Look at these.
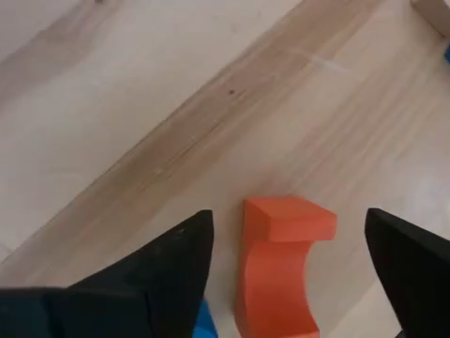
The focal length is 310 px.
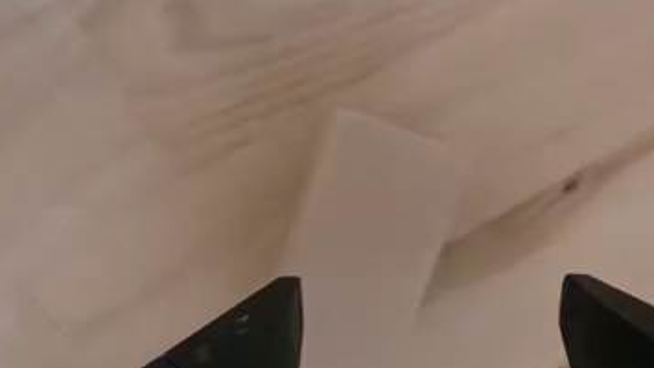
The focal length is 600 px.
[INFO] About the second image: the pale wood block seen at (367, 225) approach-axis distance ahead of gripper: 4 cm
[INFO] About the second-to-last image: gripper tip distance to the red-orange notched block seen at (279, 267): 3 cm
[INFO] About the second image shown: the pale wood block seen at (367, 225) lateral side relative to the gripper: left
